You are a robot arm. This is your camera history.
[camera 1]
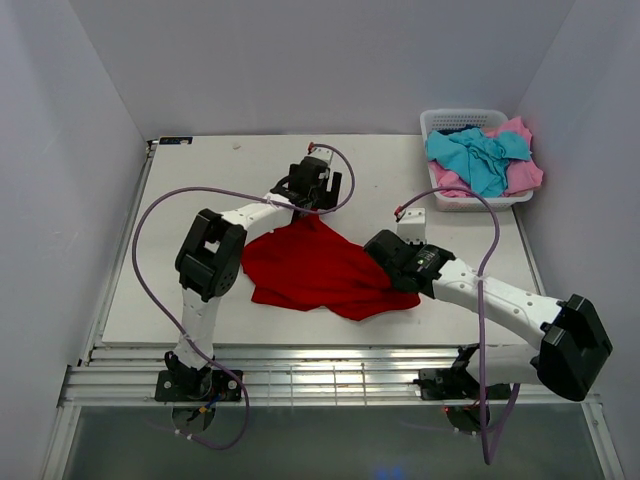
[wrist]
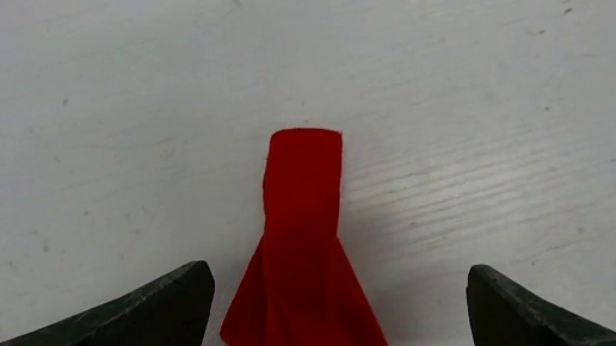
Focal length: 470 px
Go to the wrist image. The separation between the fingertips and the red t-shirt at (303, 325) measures 37 mm.
